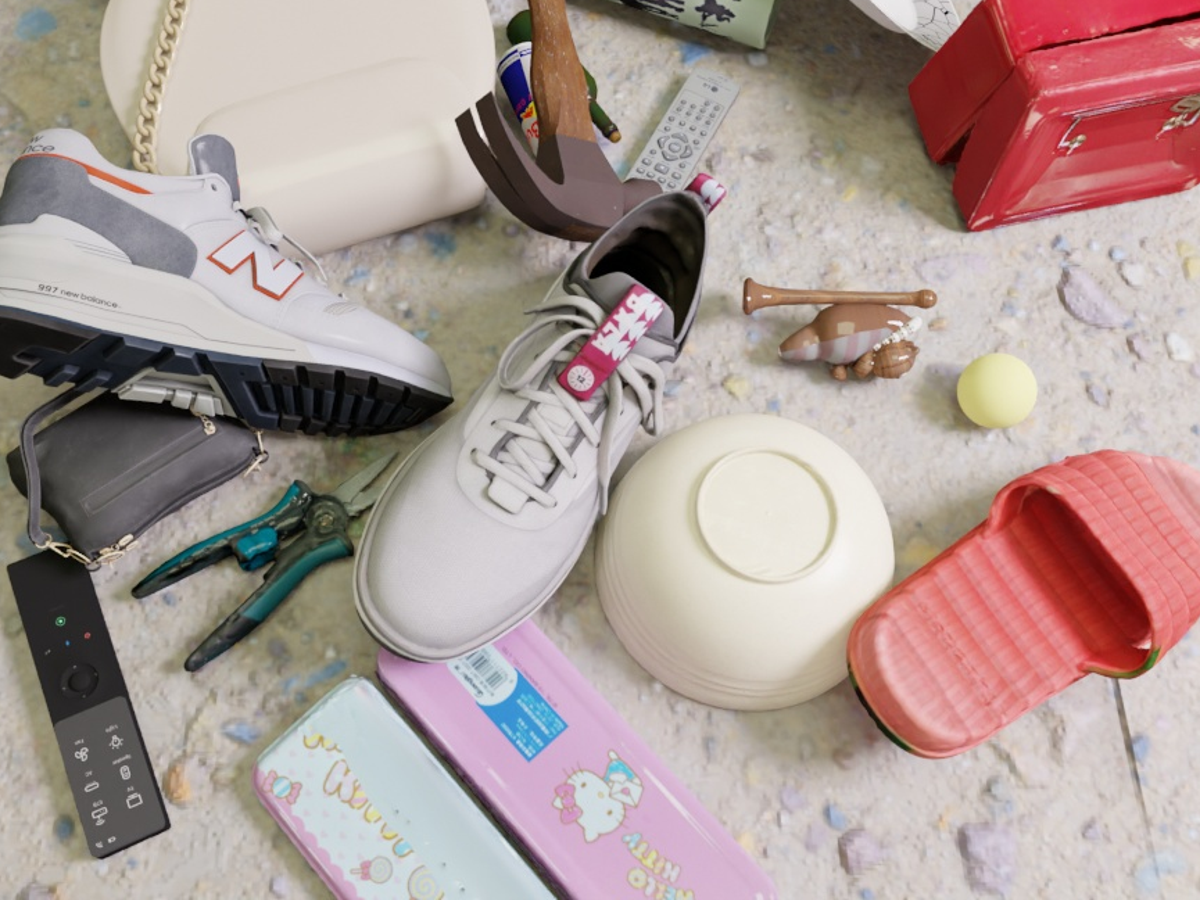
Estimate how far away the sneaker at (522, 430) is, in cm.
59.0
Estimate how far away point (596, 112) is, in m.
0.748
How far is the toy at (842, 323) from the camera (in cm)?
68.2
